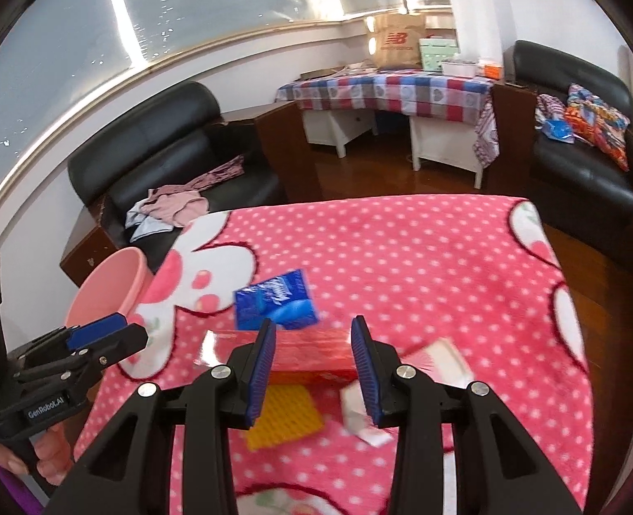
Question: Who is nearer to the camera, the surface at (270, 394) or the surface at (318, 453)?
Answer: The surface at (318, 453).

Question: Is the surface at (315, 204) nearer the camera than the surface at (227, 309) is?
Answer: No.

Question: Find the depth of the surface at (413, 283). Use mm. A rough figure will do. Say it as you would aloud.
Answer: Two hundred twenty-nine millimetres.

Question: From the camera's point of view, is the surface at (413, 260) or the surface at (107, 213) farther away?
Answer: The surface at (107, 213).

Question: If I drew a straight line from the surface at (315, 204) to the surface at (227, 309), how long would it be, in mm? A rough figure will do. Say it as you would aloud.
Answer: One hundred sixty-nine millimetres.

